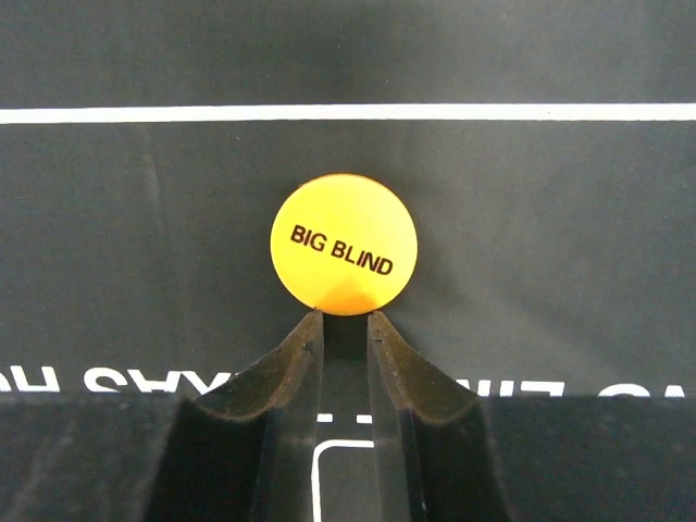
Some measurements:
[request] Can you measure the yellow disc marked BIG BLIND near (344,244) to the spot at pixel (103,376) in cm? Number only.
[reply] 11.4
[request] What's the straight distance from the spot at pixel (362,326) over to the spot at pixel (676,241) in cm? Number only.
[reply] 10.6
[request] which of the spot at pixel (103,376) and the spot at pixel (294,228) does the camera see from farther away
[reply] spot at pixel (103,376)
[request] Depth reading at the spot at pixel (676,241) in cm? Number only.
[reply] 13.5
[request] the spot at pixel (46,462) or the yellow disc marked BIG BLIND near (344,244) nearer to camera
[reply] spot at pixel (46,462)
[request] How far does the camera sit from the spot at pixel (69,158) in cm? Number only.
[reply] 13.8
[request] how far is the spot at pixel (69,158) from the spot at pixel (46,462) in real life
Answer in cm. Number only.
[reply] 13.7
